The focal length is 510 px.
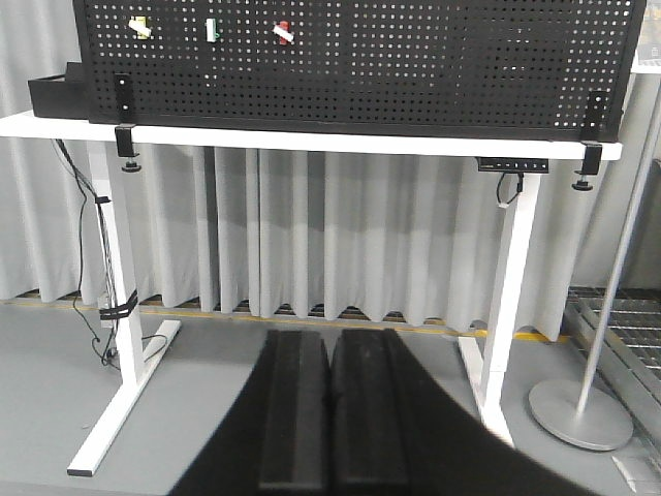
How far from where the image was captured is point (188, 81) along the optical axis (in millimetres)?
946

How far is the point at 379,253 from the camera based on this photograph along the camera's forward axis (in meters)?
1.792

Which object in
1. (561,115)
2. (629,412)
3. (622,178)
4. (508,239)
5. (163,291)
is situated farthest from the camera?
(163,291)

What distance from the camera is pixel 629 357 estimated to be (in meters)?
1.522

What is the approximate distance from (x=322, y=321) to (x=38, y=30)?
1.343m

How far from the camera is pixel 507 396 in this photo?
1561mm

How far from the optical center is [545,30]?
2.924 feet

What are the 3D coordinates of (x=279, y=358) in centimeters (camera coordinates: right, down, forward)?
(-1.0, 2.5, 10.0)

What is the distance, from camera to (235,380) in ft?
5.207

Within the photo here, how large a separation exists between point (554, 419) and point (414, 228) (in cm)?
70.9

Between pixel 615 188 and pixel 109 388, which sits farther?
pixel 615 188

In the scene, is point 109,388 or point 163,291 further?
point 163,291

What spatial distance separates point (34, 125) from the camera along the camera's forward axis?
0.979m

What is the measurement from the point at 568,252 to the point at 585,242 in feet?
0.727

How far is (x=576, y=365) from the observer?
5.629ft

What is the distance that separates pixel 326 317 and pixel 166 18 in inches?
48.91

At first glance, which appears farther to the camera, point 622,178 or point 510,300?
point 622,178

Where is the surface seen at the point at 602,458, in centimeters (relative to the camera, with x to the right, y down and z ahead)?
(72.0, 59.8, 134.2)

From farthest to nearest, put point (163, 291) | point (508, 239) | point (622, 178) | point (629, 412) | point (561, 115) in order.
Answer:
point (163, 291), point (622, 178), point (629, 412), point (508, 239), point (561, 115)

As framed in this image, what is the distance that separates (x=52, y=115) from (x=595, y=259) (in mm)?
1807

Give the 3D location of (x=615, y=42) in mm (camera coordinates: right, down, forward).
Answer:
(501, -330, 895)

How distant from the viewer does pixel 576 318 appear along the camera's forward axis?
5.935 feet

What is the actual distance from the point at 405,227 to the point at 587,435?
816 mm
